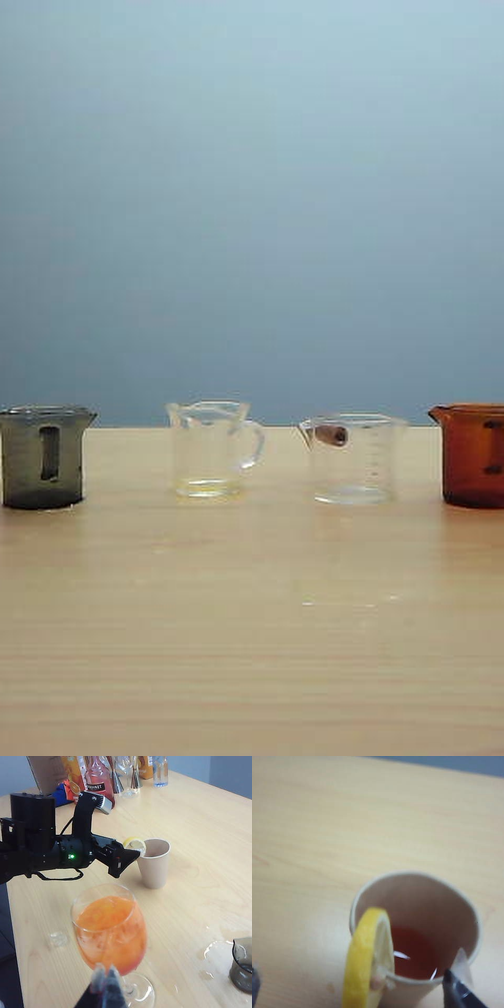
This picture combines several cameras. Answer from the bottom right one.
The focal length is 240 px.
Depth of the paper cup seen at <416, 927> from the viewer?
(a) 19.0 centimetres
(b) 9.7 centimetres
(a) 19.0 centimetres
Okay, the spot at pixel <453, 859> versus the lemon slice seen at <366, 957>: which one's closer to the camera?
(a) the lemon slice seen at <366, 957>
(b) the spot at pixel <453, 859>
(a) the lemon slice seen at <366, 957>
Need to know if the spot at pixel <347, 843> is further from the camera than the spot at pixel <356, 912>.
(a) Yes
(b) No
(a) Yes
